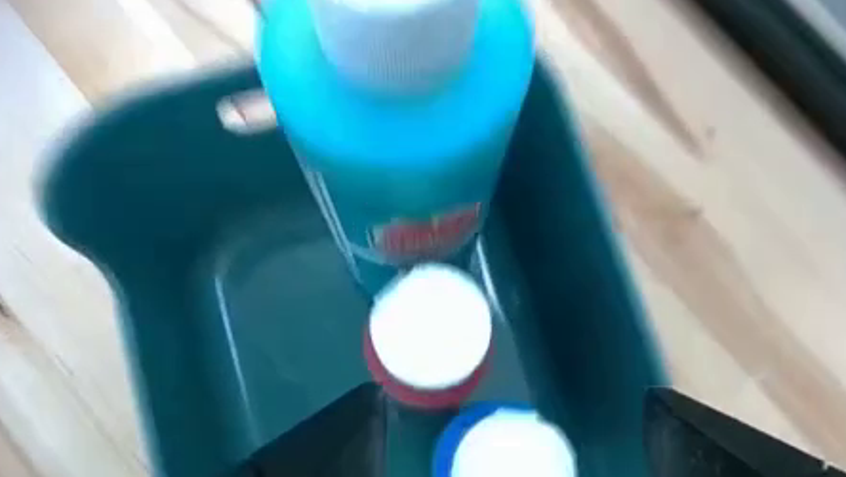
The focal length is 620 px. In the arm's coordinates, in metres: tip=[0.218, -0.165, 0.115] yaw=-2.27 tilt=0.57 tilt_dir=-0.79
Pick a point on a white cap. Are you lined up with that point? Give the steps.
White cap: pixel (393, 4)
Spot straight below the gripper: (502, 414)
Error right in the picture: about -0.022 m
Error up in the picture: about 0.051 m
Picture right, in the arm's axes = (cos(yaw), sin(yaw)) = (cos(-2.27), sin(-2.27)) = (-0.644, -0.765)
Picture up, in the arm's axes = (-sin(yaw), cos(yaw)) = (0.765, -0.644)
Move = error right * picture right + error up * picture up = -0.022 * (-0.644, -0.765) + 0.051 * (0.765, -0.644) = (0.053, -0.016) m
Goal = tip + move = (0.218, -0.165) + (0.053, -0.016) = (0.271, -0.181) m
Length of the move = sqrt(0.053^2 + (-0.016)^2) = 0.055 m
Lined up (within 0.02 m)? 0.055 >= 0.02, so no
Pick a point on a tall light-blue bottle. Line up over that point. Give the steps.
Tall light-blue bottle: pixel (397, 52)
Spot straight below the gripper: (502, 414)
Error right in the picture: about -0.022 m
Error up in the picture: about 0.049 m
Picture right, in the arm's axes = (cos(yaw), sin(yaw)) = (cos(-2.27), sin(-2.27)) = (-0.644, -0.765)
Picture up, in the arm's axes = (-sin(yaw), cos(yaw)) = (0.765, -0.644)
Move = error right * picture right + error up * picture up = -0.022 * (-0.644, -0.765) + 0.049 * (0.765, -0.644) = (0.052, -0.015) m
Goal = tip + move = (0.218, -0.165) + (0.052, -0.015) = (0.270, -0.180) m
Length of the move = sqrt(0.052^2 + (-0.015)^2) = 0.054 m
Lined up to begin with (within 0.02 m)? 0.054 >= 0.02, so no
